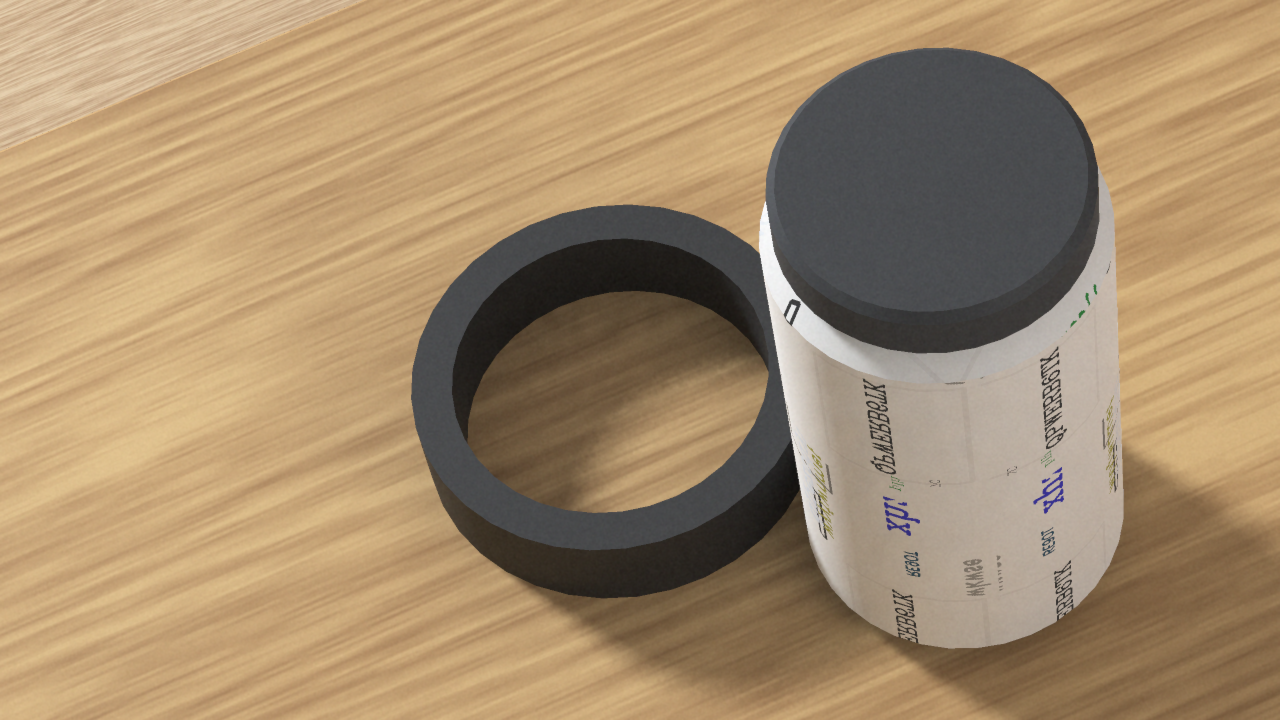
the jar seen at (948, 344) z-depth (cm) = 81.7
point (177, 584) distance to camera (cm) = 96.7
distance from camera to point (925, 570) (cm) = 89.6
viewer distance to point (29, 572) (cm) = 97.3
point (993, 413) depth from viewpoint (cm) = 83.7
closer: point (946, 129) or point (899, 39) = point (946, 129)
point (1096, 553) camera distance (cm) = 91.8
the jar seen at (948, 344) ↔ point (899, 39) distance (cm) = 22.2
